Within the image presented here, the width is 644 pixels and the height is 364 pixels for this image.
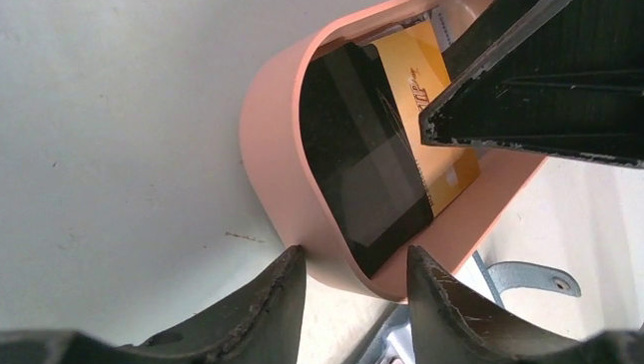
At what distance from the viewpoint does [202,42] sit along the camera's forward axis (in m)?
0.15

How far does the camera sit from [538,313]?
28.5 centimetres

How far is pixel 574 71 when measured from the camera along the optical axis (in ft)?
0.42

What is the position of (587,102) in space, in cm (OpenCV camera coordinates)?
(8.5, -2.6, 13.1)

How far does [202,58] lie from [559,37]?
0.12 m

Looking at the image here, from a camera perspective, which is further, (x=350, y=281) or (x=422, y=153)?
(x=422, y=153)

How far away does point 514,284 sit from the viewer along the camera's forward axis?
0.24 meters

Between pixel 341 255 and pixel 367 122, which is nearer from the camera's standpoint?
pixel 341 255

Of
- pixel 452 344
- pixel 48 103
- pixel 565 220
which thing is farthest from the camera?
pixel 565 220

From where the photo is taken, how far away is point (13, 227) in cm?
11.7

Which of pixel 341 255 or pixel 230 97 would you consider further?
pixel 230 97

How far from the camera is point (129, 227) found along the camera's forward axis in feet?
0.44

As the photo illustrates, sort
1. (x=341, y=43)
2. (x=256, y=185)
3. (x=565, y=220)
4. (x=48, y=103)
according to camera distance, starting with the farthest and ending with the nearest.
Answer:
(x=565, y=220) > (x=341, y=43) > (x=256, y=185) > (x=48, y=103)

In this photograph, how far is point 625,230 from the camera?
410 mm

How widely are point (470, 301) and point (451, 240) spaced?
0.305 ft

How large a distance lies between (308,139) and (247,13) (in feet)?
0.17

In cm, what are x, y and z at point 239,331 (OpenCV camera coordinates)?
(-1.4, 2.6, 7.6)

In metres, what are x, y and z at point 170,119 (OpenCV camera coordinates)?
(-0.048, -0.020, 0.144)

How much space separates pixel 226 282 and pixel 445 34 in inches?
6.45

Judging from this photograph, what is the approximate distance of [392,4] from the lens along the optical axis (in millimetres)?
145

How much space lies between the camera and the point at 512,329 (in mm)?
72

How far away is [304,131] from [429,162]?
0.237ft

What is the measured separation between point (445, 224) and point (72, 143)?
0.479 feet
